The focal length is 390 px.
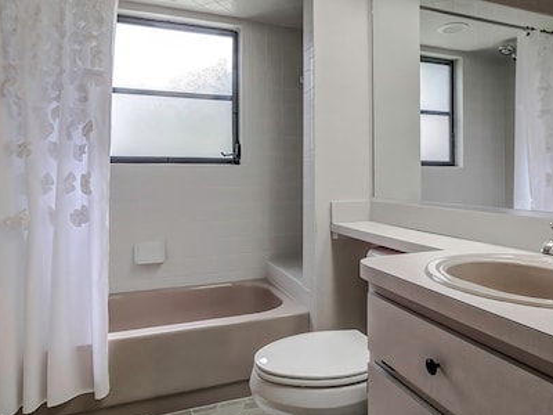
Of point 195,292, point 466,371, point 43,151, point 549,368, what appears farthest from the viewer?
point 195,292

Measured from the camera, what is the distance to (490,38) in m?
1.52

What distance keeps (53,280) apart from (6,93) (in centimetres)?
77

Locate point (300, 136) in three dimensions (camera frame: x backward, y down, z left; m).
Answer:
(-2.79, -0.53, -0.19)

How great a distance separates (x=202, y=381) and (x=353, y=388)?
88 centimetres

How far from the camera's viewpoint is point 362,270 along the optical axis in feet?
3.39

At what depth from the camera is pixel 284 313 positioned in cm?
205

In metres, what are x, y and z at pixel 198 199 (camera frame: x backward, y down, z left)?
(-2.61, -0.06, 0.50)

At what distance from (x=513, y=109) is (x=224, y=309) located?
2.03 m

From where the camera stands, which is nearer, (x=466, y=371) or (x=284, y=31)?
(x=466, y=371)

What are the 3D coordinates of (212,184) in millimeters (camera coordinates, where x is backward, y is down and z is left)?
(-2637, -163, 420)

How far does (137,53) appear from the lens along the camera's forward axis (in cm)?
246

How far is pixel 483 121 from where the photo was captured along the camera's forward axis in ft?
5.34

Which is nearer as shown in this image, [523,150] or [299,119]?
[523,150]

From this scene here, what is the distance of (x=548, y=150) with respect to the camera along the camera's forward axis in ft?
4.33

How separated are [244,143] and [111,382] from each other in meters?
1.54

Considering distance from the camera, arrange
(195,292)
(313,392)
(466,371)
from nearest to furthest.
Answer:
1. (466,371)
2. (313,392)
3. (195,292)

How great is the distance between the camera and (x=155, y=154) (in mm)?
2554

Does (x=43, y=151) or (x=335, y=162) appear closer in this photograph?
(x=43, y=151)

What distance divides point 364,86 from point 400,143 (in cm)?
36

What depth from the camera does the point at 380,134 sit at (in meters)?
1.98

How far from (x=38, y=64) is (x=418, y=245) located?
166 centimetres

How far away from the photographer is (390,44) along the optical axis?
1.91 m
